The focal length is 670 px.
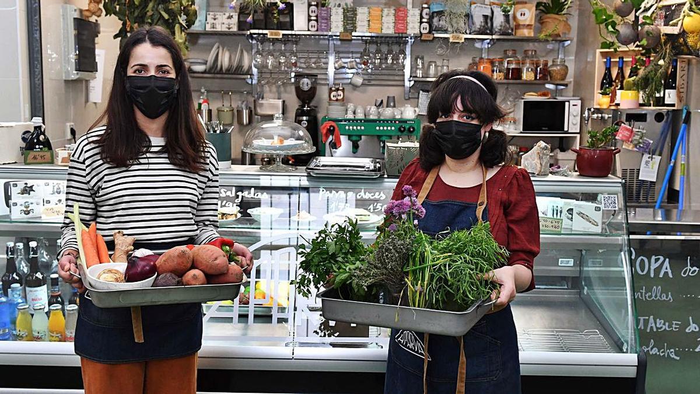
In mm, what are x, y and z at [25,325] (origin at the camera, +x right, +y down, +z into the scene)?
(-1322, 525, 2719)

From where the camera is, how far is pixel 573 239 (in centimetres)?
277

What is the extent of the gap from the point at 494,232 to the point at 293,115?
541 centimetres

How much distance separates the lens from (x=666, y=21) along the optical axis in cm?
476

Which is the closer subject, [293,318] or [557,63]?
[293,318]

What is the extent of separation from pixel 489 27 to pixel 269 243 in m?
4.54

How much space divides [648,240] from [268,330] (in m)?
1.83

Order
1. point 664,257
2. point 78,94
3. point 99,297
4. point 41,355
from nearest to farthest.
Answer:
1. point 99,297
2. point 41,355
3. point 664,257
4. point 78,94

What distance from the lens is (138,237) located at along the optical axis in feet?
6.24

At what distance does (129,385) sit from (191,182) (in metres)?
0.60

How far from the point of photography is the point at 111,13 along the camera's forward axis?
11.8ft

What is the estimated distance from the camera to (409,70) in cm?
691

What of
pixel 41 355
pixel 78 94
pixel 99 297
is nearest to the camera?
pixel 99 297

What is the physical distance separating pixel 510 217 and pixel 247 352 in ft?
3.87

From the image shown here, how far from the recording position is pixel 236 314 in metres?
2.73

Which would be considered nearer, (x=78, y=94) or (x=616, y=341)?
(x=616, y=341)

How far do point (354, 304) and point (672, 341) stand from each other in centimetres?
215

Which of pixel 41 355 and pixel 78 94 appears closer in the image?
pixel 41 355

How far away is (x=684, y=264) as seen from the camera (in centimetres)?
315

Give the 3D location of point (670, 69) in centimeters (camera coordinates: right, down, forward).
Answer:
(251, -100, 522)

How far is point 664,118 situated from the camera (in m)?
5.59

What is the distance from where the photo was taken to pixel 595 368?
8.30 feet

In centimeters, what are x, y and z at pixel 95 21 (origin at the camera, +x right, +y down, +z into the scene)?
(-211, -145, 554)
